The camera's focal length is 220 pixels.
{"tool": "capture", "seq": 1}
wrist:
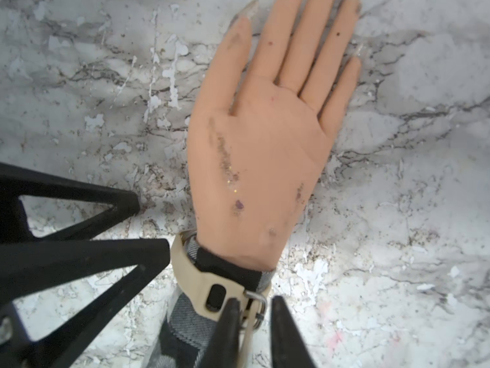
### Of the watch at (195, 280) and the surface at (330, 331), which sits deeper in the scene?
surface at (330, 331)

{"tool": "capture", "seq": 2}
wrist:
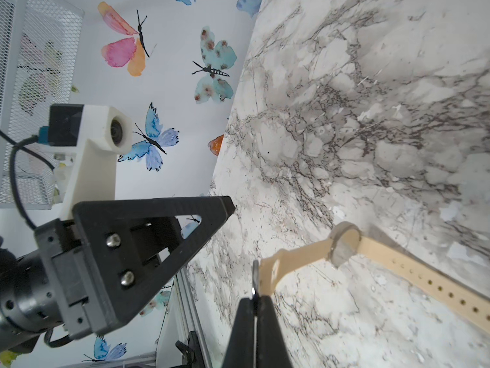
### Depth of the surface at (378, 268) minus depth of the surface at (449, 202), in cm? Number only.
2.9

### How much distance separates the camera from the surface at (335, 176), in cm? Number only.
21.7

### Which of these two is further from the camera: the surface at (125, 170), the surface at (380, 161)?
surface at (125, 170)

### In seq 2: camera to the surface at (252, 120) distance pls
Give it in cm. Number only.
39.3

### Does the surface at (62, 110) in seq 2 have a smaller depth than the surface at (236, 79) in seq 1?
nope

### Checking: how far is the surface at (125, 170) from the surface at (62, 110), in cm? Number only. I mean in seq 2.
39.7

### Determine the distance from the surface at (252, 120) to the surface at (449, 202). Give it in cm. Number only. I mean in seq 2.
30.4

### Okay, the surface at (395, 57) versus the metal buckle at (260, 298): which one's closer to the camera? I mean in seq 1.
metal buckle at (260, 298)

